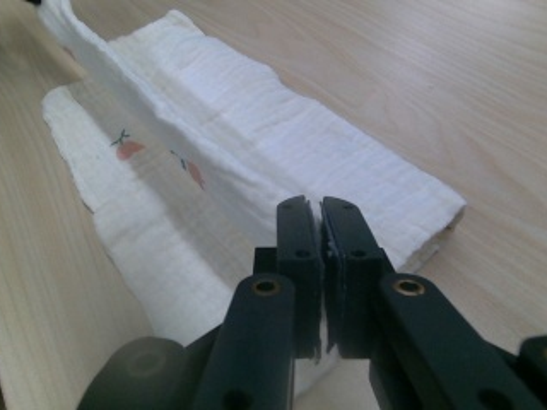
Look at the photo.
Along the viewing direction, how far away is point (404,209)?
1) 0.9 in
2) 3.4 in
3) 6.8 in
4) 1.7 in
3
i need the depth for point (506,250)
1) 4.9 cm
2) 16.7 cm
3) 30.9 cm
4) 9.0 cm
2
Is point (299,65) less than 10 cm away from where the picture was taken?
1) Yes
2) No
2
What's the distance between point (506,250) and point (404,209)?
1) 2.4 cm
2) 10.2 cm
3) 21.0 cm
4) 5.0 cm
4
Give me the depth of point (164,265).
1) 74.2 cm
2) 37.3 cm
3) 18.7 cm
3
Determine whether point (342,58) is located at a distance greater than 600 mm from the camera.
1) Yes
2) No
2
